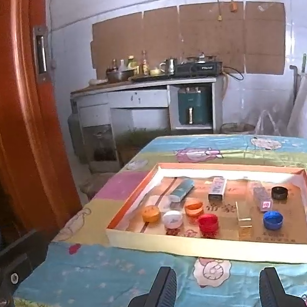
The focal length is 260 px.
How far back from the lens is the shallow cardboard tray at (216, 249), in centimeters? I'd say 30.0 centimeters.
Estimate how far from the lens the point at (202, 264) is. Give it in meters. Looks like 0.302 meters.
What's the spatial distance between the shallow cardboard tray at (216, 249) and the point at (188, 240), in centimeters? Close to 3.8 centimeters.
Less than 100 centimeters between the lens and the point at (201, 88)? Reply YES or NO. NO
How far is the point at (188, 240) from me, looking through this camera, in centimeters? The camera is 31.2 centimeters from the point at (188, 240).
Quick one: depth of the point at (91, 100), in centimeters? I'd say 211.0 centimeters.
